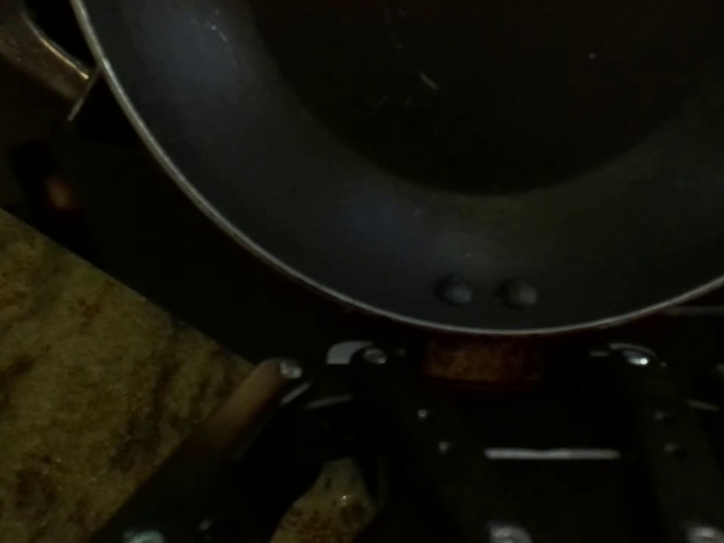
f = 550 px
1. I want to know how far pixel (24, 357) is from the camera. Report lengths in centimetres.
approx. 25.2cm
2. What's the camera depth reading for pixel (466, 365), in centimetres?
approx. 14.2cm
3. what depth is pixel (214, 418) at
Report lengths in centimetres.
approx. 10.2cm
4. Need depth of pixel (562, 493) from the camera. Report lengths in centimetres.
approx. 8.7cm
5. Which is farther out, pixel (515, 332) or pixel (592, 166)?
pixel (592, 166)
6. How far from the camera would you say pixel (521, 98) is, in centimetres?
approx. 15.8cm
